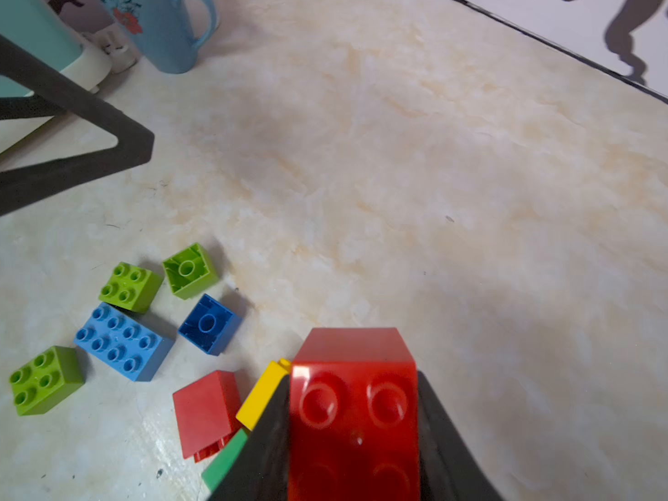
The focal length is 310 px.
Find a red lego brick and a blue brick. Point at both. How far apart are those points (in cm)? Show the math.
Red lego brick: at (354, 452), depth ≈ 7.4 cm
Blue brick: at (115, 338), depth ≈ 23.6 cm
Gap across the image ≈ 18.7 cm
Depth gap = 23.6 - 7.4 = 16.2 cm
Distance = √(gap across the image² + depth gap²) = √(18.7² + 16.2²) = 24.7 cm
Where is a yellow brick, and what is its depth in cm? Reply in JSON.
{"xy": [254, 399], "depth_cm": 20.5}
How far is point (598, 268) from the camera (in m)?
0.275
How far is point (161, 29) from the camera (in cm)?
33.8
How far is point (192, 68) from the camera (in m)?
0.398
